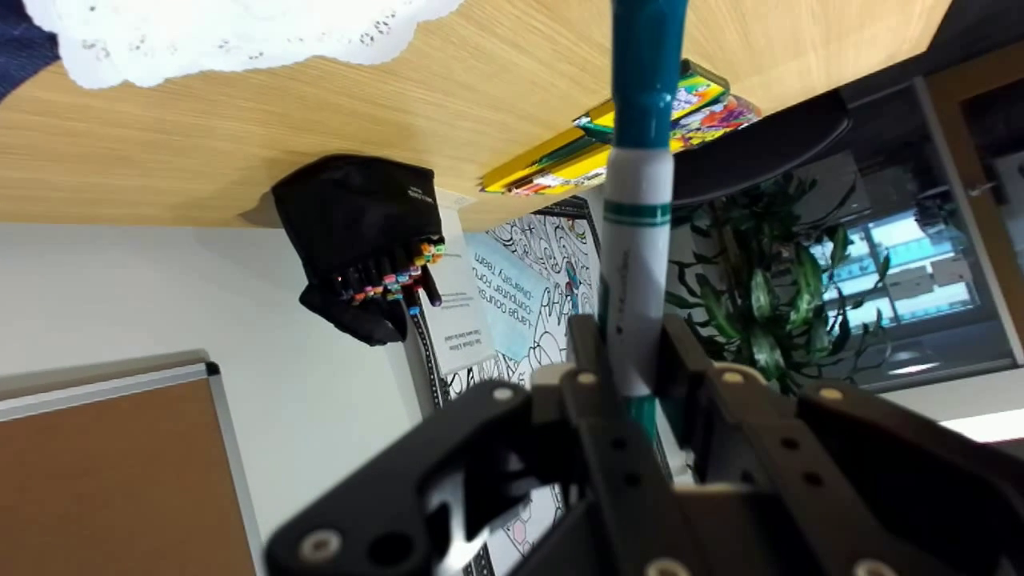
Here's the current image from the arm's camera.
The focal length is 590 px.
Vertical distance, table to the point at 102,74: 46 mm
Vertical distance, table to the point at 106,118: 0 mm
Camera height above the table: 262 mm
